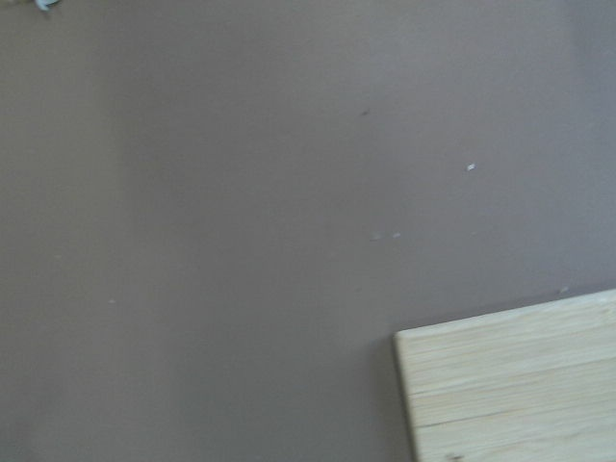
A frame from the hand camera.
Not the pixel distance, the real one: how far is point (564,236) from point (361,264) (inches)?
6 in.
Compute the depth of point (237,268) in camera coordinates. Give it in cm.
34 cm.
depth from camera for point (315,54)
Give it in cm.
34 cm.
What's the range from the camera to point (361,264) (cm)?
33 cm.
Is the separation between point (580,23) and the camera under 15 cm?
No.
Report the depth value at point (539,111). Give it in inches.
13 in.
